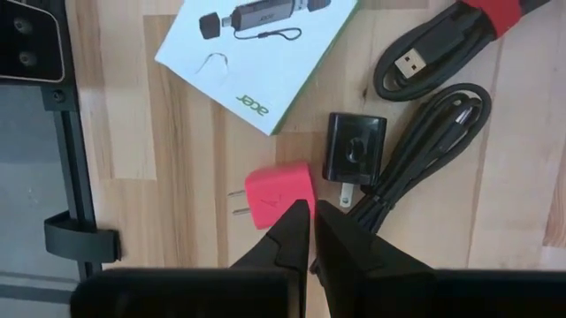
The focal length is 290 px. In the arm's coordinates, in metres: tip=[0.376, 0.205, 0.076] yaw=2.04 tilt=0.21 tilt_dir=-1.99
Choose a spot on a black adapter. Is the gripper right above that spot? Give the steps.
Black adapter: at (354, 149)
Where the gripper would land: (317, 170)
Offset right in the image ≈ 0.020 m
Offset up in the image ≈ 0.015 m
Image right, in the arm's axes = (cos(yaw), sin(yaw)) = (cos(2.04), sin(2.04)) = (-0.452, 0.892)
Image up, in the arm's axes = (-sin(yaw), cos(yaw)) = (-0.892, -0.452)
Move = offset right · image right + offset up · image up = 0.020 · (-0.452, 0.892) + 0.015 · (-0.892, -0.452) = (-0.022, 0.011) m
Target = tip + move = (0.376, 0.205) + (-0.022, 0.011) = (0.354, 0.216) m
Distance to move = √((-0.022)² + 0.011²) = 0.025 m
Lined up (within 0.02 m)? 0.025 ≥ 0.02, so no
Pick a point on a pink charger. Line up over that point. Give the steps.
Pink charger: at (276, 196)
Where the gripper would land: (317, 170)
Offset right in the image ≈ -0.022 m
Offset up in the image ≈ -0.013 m
Image right, in the arm's axes = (cos(yaw), sin(yaw)) = (cos(2.04), sin(2.04)) = (-0.452, 0.892)
Image up, in the arm's axes = (-sin(yaw), cos(yaw)) = (-0.892, -0.452)
Move = offset right · image right + offset up · image up = -0.022 · (-0.452, 0.892) + (-0.013) · (-0.892, -0.452) = (0.022, -0.014) m
Target = tip + move = (0.376, 0.205) + (0.022, -0.014) = (0.398, 0.191) m
Distance to move = √(0.022² + (-0.014)²) = 0.026 m
Lined up already (within 0.02 m)? 0.026 ≥ 0.02, so no
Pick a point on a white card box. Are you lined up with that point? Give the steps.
White card box: at (257, 53)
Where the gripper would land: (317, 170)
Offset right in the image ≈ -0.036 m
Offset up in the image ≈ 0.069 m
Image right, in the arm's axes = (cos(yaw), sin(yaw)) = (cos(2.04), sin(2.04)) = (-0.452, 0.892)
Image up, in the arm's axes = (-sin(yaw), cos(yaw)) = (-0.892, -0.452)
Move = offset right · image right + offset up · image up = -0.036 · (-0.452, 0.892) + 0.069 · (-0.892, -0.452) = (-0.045, -0.063) m
Target = tip + move = (0.376, 0.205) + (-0.045, -0.063) = (0.331, 0.142) m
Distance to move = √((-0.045)² + (-0.063)²) = 0.077 m
Lined up (within 0.02 m)? 0.077 ≥ 0.02, so no
